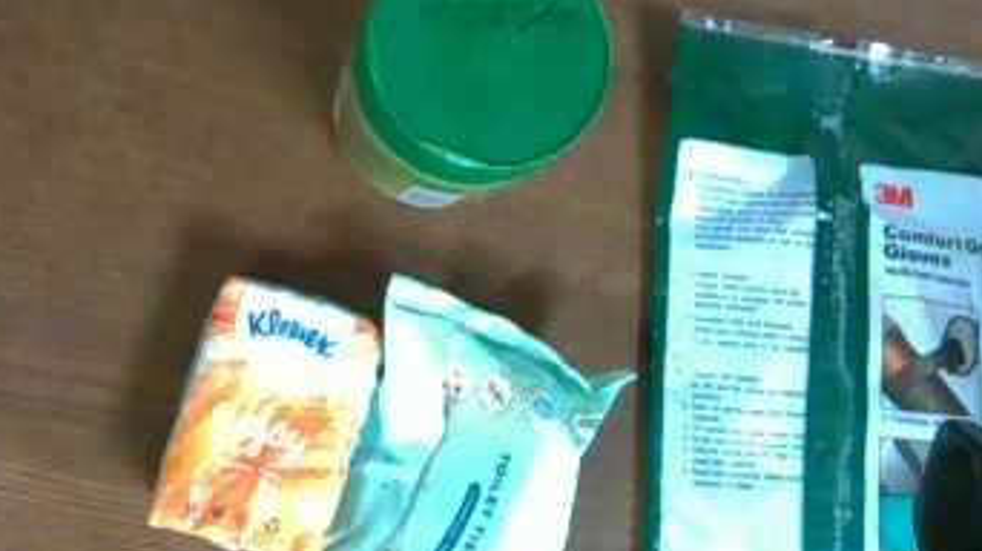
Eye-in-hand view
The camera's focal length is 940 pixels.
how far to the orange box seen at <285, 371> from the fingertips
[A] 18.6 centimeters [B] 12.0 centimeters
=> [A]
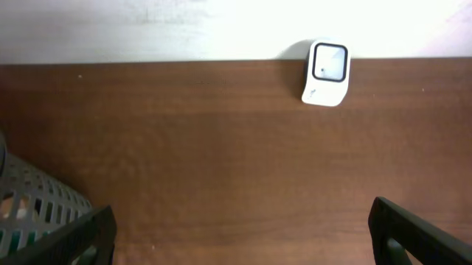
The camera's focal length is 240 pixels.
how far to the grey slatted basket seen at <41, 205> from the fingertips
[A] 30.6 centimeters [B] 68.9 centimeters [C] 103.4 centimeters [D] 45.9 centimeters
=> [A]
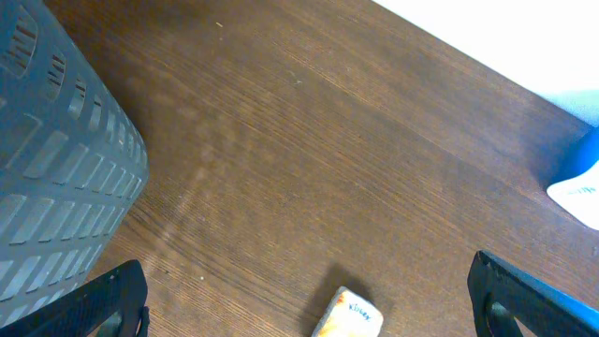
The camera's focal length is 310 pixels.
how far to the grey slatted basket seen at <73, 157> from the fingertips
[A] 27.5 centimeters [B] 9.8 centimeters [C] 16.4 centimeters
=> [C]
